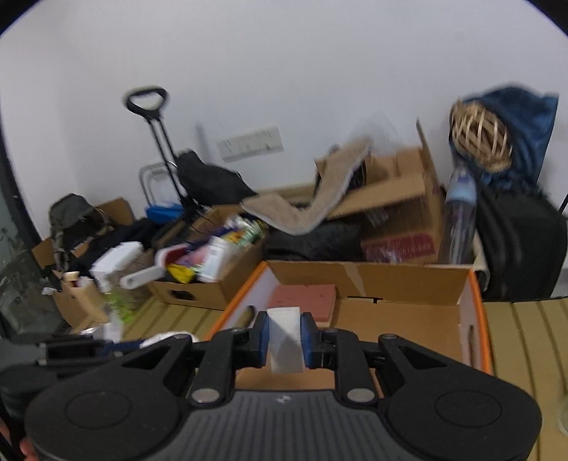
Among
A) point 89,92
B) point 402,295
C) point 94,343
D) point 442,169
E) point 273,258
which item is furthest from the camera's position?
point 89,92

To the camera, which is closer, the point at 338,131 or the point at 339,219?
the point at 339,219

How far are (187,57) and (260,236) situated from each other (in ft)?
2.657

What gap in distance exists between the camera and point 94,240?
2.903ft

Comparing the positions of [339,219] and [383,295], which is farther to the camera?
[339,219]

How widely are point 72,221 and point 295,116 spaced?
1.323m

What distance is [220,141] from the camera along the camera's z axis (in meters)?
0.940

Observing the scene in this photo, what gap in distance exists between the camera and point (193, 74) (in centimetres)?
79.3

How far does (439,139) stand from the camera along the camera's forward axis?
68.1 cm

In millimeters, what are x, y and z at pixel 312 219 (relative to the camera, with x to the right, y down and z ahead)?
(50, -69, 490)

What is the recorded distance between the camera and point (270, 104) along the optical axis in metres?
0.801

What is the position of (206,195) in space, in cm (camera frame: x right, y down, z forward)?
(-24.9, -19.3, 80.1)

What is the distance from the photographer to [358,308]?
39.4 cm

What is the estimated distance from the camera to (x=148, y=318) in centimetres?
50.6

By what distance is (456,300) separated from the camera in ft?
1.091

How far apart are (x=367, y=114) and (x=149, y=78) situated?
91.0cm

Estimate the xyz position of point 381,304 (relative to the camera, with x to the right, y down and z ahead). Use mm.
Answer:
(151, 74, 389)

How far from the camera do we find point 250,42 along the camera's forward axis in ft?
2.217

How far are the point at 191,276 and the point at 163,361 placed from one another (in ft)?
1.387

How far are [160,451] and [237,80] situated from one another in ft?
3.292

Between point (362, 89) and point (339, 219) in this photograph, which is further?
point (362, 89)

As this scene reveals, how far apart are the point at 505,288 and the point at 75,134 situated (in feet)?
6.497

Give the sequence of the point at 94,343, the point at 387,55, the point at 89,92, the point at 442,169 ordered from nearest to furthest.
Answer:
the point at 94,343
the point at 387,55
the point at 442,169
the point at 89,92
